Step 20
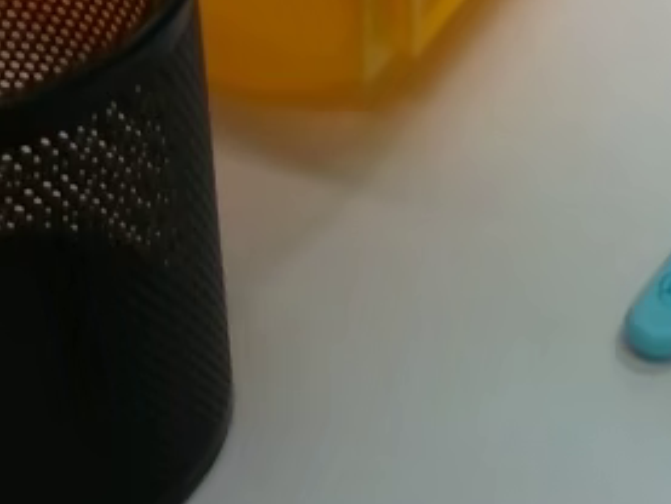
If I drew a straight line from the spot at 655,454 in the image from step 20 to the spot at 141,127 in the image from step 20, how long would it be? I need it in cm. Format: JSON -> {"estimate_cm": 12.7}
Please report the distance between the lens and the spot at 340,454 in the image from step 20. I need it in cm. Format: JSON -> {"estimate_cm": 28.2}
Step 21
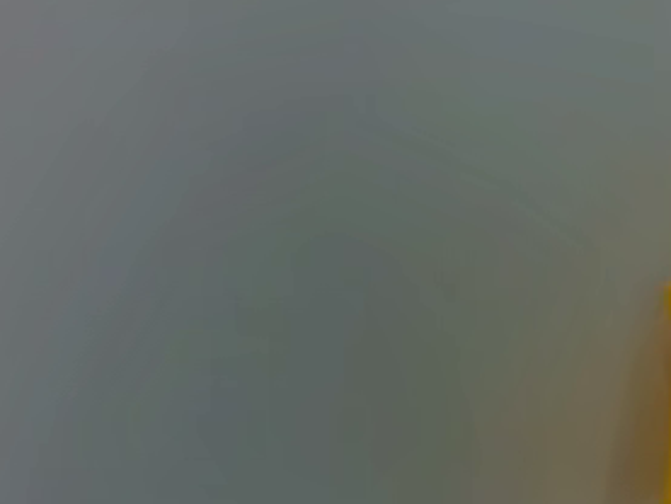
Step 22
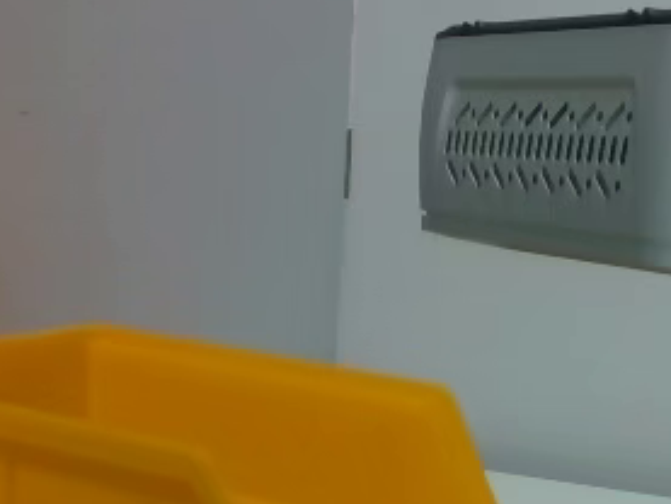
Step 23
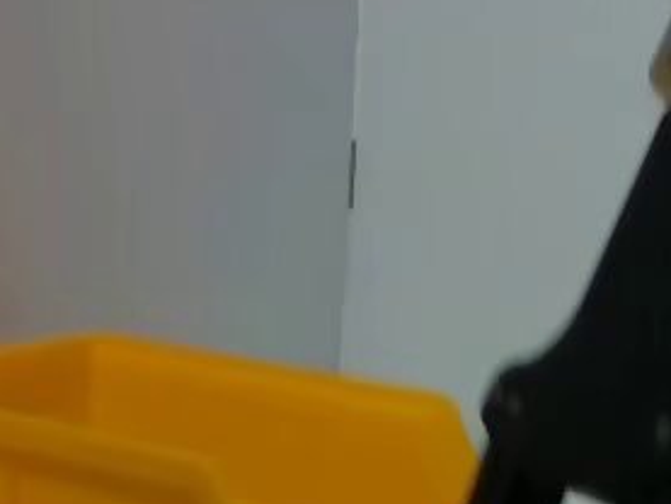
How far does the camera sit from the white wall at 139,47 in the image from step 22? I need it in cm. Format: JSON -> {"estimate_cm": 73.9}
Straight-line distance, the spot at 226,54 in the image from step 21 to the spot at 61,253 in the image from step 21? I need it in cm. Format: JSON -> {"estimate_cm": 6.8}
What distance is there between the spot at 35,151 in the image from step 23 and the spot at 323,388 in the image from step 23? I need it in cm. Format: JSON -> {"estimate_cm": 18.1}
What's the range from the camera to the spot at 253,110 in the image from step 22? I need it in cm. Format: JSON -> {"estimate_cm": 84.2}
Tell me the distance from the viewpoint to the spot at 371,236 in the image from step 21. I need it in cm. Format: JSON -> {"estimate_cm": 46.1}
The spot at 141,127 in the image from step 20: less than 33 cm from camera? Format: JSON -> {"estimate": true}
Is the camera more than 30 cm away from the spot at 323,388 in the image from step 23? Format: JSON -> {"estimate": true}
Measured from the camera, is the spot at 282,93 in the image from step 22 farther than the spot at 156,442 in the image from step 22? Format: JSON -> {"estimate": true}
